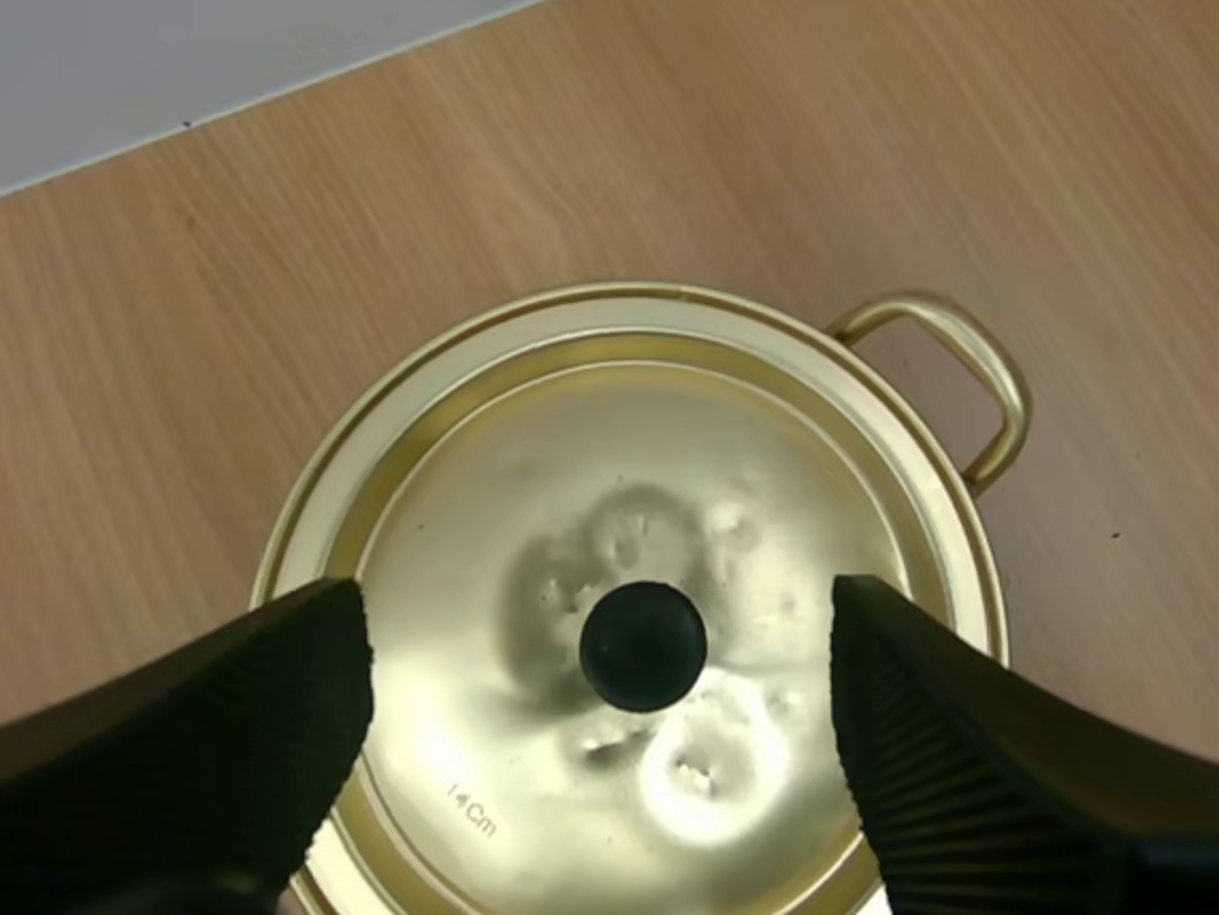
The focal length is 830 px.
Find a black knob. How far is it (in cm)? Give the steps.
Location: (644, 647)
Edge pixels: (643, 583), (643, 711)
Size in pixels = 711 − 583 = 128 px
Physical size ≈ 2.5 cm
Depth = focal length × physical size / size in pixels = 830 × 2.5 / 128 = 16.2 cm
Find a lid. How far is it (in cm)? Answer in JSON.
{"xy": [597, 504], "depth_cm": 19.2}
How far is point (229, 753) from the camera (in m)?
0.083
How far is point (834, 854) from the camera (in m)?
0.182
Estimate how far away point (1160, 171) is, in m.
0.316
